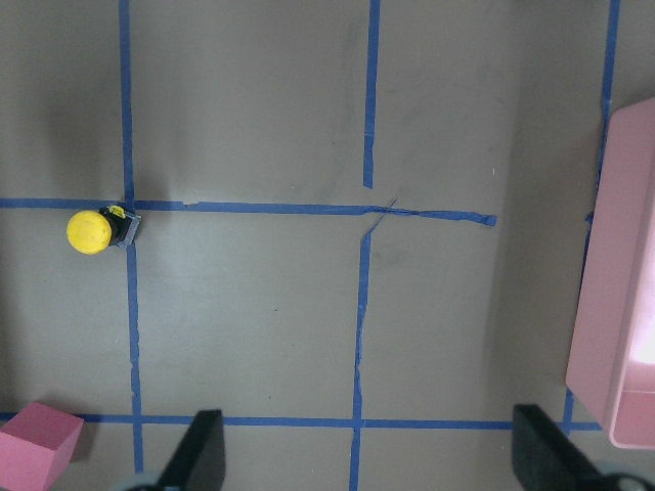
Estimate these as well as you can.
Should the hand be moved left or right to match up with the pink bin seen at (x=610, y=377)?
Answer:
Right.
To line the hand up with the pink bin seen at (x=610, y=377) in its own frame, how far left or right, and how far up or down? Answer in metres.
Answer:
Right by 0.242 metres; down by 0.090 metres.
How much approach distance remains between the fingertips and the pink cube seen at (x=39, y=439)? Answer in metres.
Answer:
0.285 metres.
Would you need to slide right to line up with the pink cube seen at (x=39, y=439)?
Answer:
No.
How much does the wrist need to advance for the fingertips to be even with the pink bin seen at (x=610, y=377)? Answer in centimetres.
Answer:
26.6 centimetres.
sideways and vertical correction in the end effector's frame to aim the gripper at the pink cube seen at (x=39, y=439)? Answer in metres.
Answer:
Left by 0.299 metres; down by 0.162 metres.
